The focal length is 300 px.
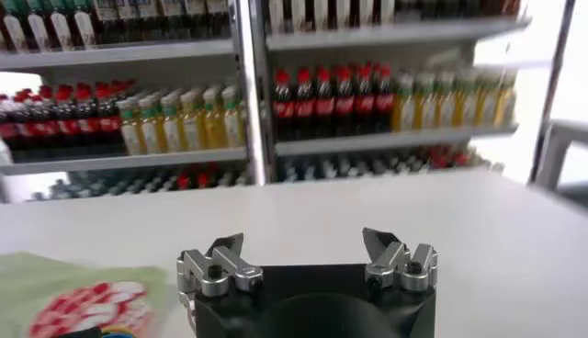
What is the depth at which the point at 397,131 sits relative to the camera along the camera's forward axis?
1104 millimetres

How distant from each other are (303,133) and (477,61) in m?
0.915

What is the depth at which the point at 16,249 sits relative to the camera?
0.412 m

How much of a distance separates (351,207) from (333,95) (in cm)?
68.5

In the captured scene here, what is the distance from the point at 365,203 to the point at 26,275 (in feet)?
1.479

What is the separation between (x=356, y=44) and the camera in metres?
1.294

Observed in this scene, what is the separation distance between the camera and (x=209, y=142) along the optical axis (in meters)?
1.102

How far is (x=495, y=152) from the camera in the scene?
1630 millimetres

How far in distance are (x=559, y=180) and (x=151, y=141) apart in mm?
1375

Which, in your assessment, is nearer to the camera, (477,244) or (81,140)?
(477,244)

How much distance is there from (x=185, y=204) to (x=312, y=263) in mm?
269

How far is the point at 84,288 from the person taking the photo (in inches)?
12.78

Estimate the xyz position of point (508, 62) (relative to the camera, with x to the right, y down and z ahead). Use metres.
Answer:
(0.977, -0.496, 1.378)

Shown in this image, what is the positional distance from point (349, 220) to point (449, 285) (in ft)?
0.506

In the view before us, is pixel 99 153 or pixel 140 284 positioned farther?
pixel 99 153

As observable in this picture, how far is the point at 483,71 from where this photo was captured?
110.8 centimetres

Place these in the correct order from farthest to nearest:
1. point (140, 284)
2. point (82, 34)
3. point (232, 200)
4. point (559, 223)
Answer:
point (82, 34)
point (232, 200)
point (559, 223)
point (140, 284)

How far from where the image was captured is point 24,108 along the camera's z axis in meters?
1.033

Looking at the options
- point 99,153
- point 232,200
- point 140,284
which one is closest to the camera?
point 140,284

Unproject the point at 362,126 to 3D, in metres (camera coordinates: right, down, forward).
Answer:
(0.237, -0.160, 1.097)

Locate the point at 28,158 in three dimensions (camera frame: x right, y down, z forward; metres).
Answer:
(-0.985, -0.043, 1.089)

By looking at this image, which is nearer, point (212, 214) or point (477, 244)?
point (477, 244)

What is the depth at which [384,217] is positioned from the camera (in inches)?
16.92
